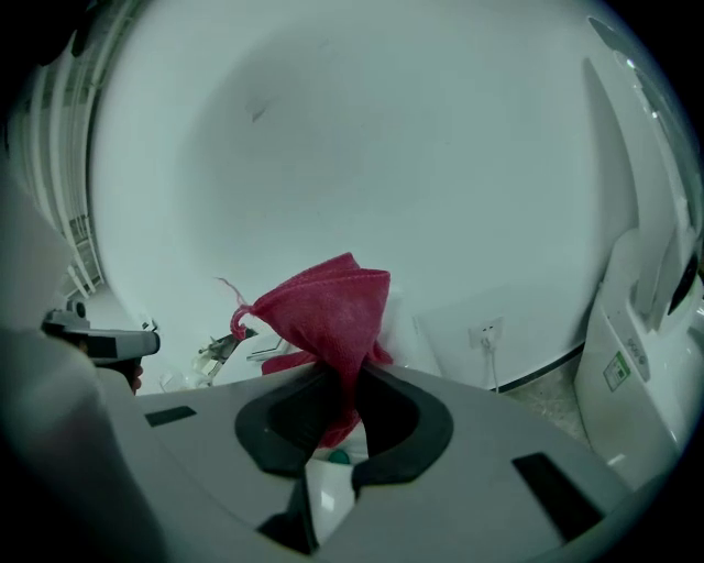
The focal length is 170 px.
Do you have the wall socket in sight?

yes

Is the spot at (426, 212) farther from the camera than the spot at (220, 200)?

no

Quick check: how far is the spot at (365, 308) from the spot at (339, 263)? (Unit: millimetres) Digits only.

37

